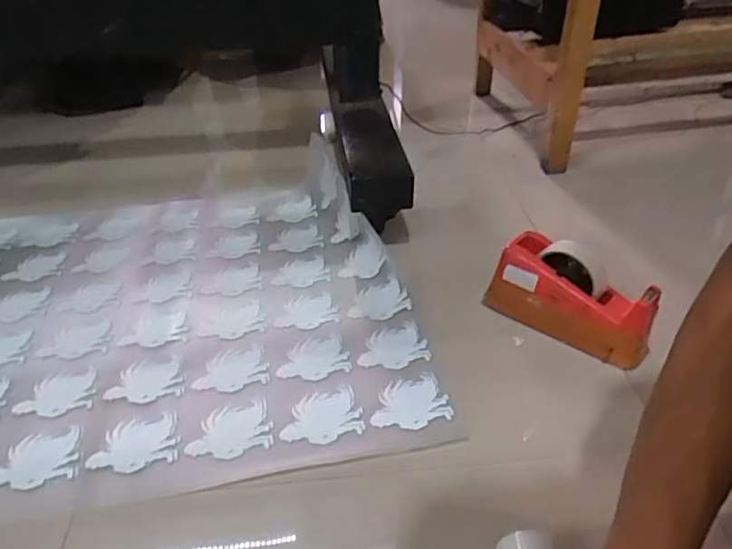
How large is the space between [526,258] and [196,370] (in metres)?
0.43

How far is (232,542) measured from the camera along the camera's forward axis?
0.52 m

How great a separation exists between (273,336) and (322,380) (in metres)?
0.10

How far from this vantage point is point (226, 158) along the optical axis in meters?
1.21

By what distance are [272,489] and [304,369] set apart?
0.17 meters

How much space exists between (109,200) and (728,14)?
1536mm

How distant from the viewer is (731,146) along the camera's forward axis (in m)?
1.31

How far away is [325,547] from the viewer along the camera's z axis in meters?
0.51

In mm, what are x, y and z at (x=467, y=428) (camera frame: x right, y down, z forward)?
(110, 168, 615)

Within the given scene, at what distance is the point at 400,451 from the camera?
59.3cm

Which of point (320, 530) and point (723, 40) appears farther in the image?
point (723, 40)

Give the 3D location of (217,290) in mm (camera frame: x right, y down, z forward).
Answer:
(-215, 23, 824)

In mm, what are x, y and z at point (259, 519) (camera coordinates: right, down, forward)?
(-100, 231, 534)

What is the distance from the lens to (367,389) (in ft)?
2.17

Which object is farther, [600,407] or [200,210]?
[200,210]

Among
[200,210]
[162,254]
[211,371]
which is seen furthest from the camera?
[200,210]

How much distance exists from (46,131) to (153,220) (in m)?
0.70

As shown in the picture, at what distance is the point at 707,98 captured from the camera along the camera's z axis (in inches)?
55.60

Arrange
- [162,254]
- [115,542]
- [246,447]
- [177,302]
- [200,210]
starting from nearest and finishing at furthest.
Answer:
[115,542] < [246,447] < [177,302] < [162,254] < [200,210]

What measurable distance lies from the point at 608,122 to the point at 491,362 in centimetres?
88.1

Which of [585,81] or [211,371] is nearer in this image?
[211,371]

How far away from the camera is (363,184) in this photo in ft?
2.58

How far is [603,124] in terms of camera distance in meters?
1.32
